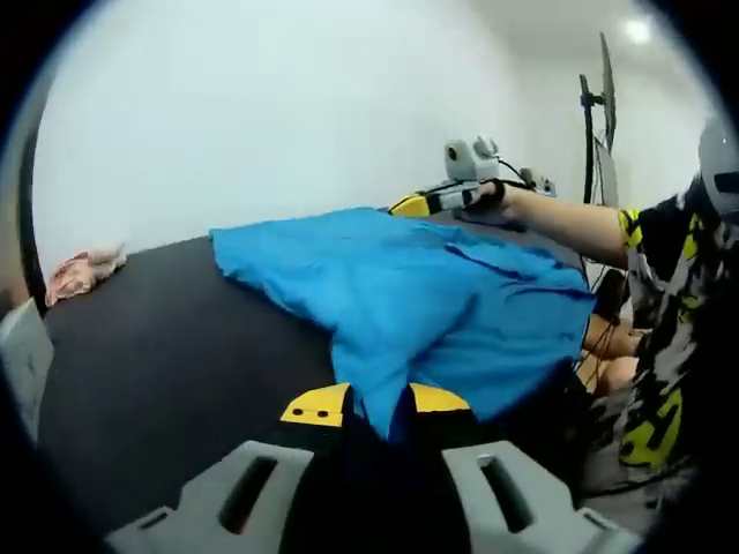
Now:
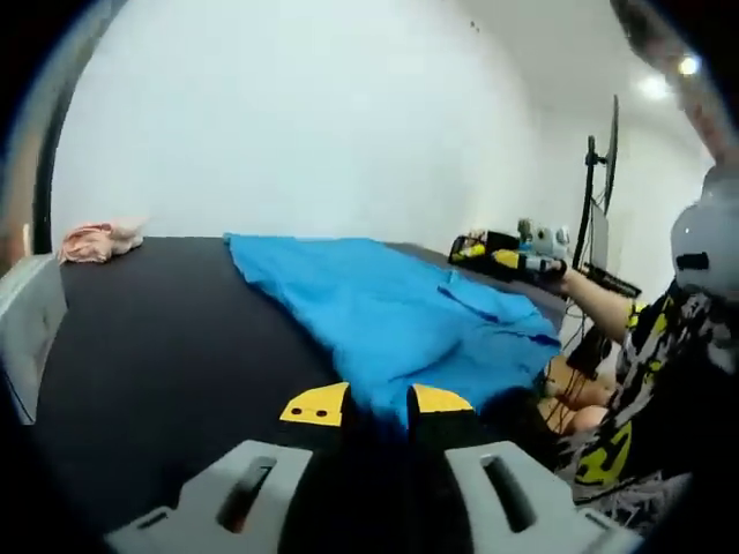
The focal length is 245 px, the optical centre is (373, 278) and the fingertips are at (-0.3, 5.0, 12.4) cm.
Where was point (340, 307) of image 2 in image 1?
[334, 284]
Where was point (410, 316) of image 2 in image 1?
[414, 283]
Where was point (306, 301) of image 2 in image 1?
[296, 285]
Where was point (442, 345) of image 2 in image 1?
[455, 309]
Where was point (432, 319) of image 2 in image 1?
[440, 283]
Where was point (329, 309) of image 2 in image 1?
[322, 288]
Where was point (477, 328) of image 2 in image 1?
[497, 289]
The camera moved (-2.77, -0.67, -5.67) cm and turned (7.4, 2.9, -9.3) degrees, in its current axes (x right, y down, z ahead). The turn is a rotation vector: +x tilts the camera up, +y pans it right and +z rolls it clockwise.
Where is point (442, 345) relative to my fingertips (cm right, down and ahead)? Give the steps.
Match in image 1: (455, 309)
Lens distortion: too large to triangulate
Estimated depth ≈ 22.6 cm
Right of the camera ≈ 6.7 cm
Down from the camera ≈ 6.6 cm
From the fingertips = (right, down, depth) - fingertips = (6.7, 6.6, 22.6) - (-0.3, 5.0, 12.4) = (7.0, 1.6, 10.2) cm
Between the fingers? no
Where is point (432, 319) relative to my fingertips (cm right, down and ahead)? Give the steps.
Match in image 1: (440, 283)
Lens distortion: small
With the camera's turn undone = (440, 283) rotated by (-7.4, -2.9, 9.3) degrees = (423, 324)
Parallax in x = 423 - 432 = -9 px, too small to triangulate
Estimated depth ≈ 28.3 cm
Right of the camera ≈ 7.0 cm
Down from the camera ≈ 4.8 cm
From the fingertips = (right, down, depth) - fingertips = (7.0, 4.8, 28.3) - (-0.3, 5.0, 12.4) = (7.3, -0.2, 15.9) cm
Between the fingers? no
